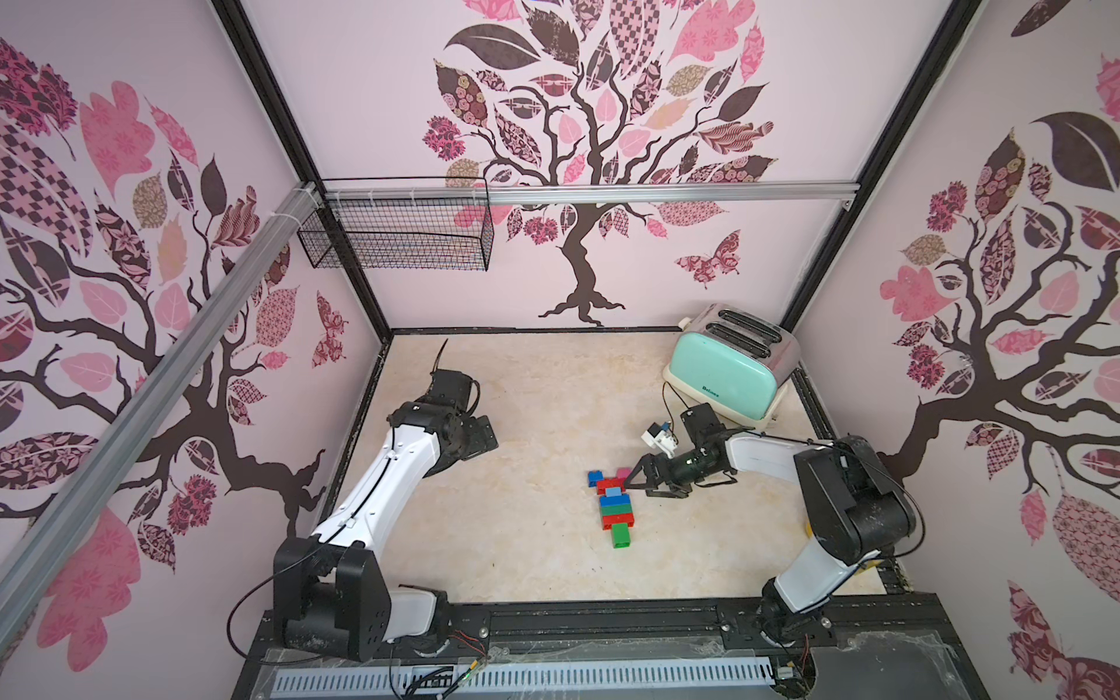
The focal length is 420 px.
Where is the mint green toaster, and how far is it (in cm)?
(740, 365), 92.2 cm
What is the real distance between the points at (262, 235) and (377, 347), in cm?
51.4
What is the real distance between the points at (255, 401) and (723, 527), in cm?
93.6
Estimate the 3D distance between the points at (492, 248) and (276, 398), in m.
0.522
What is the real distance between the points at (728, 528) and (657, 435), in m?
0.244
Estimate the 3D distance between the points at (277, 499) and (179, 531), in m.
0.213
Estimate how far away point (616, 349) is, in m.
1.197
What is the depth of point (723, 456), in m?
0.713
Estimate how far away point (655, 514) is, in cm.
89.5
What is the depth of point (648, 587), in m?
0.804
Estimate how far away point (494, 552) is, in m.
0.845
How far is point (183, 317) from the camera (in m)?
0.618
